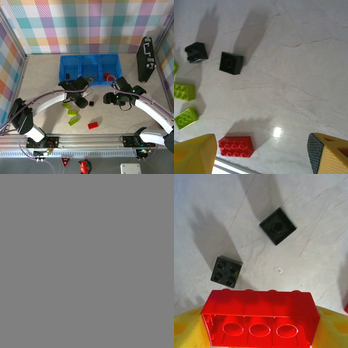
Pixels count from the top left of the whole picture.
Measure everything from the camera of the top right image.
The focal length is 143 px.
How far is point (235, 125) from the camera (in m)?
0.275
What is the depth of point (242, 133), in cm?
27.2
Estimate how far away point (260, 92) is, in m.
0.242
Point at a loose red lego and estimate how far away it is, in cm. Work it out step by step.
Location: (236, 146)
Edges: (236, 136), (236, 156)
Apparent size = 156 - 136 = 20 px
Physical size ~ 3.6 cm
Distance from the camera = focal length * physical size / apparent size = 143 * 3.6 / 20 = 25.7 cm
